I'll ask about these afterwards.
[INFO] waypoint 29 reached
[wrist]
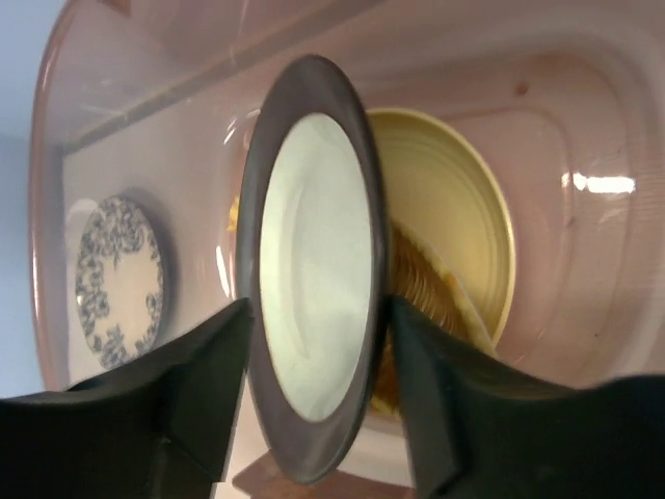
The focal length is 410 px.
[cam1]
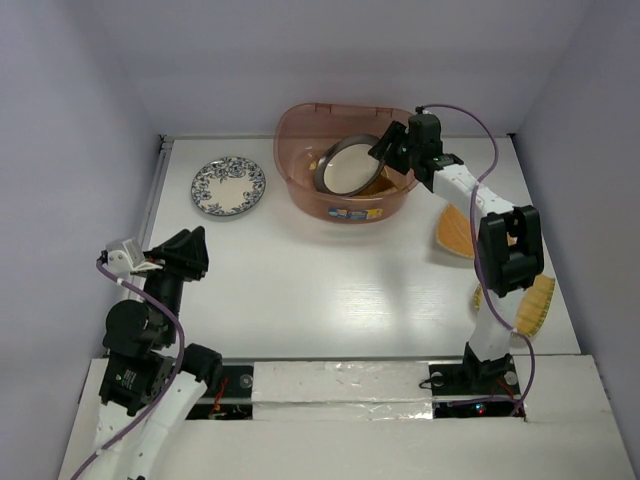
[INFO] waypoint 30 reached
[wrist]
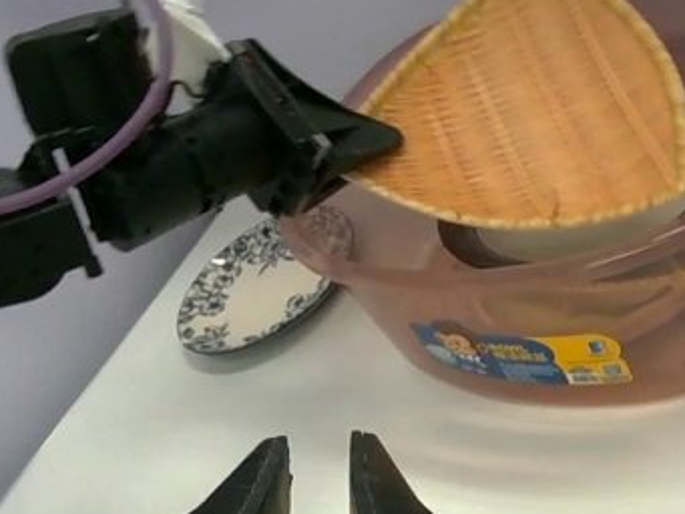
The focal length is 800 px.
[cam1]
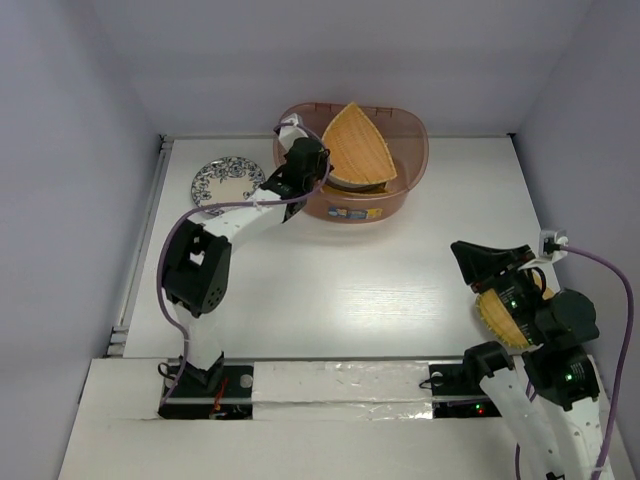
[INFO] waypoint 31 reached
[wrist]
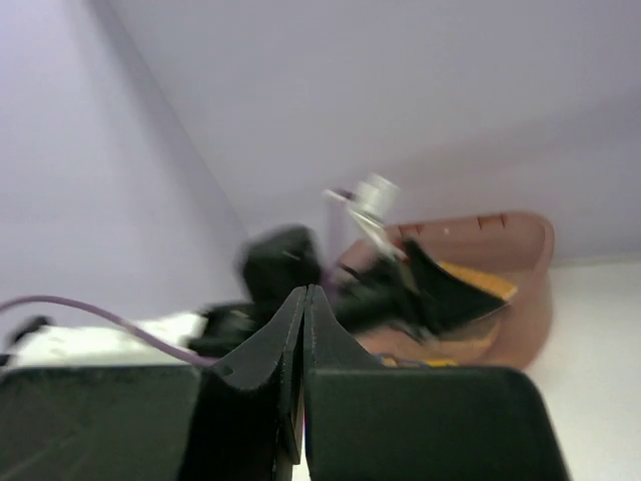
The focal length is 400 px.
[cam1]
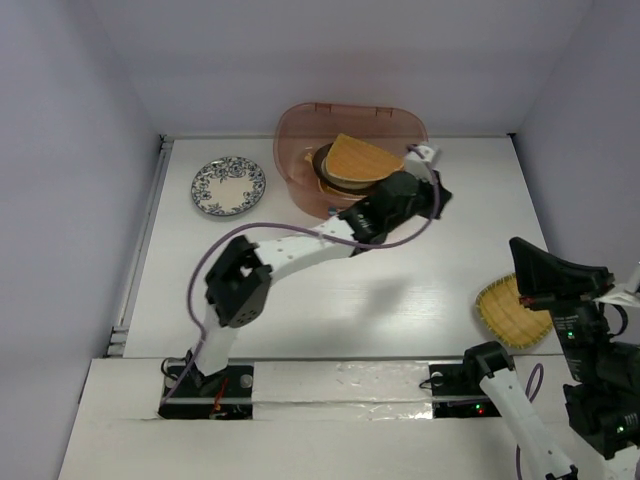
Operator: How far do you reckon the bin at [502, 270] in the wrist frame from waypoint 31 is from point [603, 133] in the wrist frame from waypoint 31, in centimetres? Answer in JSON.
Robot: {"answer_cm": 28.5}
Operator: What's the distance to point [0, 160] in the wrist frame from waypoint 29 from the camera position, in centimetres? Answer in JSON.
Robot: {"answer_cm": 63.3}
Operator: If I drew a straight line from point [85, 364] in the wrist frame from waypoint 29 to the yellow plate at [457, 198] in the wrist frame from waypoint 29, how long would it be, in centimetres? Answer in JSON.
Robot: {"answer_cm": 58.5}
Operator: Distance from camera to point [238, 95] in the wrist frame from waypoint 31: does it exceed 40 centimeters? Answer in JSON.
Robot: {"answer": true}
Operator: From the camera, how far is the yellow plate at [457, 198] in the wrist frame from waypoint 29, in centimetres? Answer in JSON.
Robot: {"answer_cm": 24.6}
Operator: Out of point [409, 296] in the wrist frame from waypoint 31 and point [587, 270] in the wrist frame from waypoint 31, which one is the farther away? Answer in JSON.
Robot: {"answer": "point [587, 270] in the wrist frame from waypoint 31"}
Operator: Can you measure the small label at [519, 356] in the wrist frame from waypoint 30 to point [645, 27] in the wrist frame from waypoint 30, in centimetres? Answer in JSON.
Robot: {"answer_cm": 22.1}
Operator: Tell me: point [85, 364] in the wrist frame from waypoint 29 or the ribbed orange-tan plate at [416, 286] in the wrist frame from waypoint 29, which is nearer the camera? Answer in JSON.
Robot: {"answer": "ribbed orange-tan plate at [416, 286] in the wrist frame from waypoint 29"}
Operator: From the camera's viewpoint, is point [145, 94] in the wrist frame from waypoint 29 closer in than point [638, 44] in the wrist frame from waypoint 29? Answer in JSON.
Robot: {"answer": false}
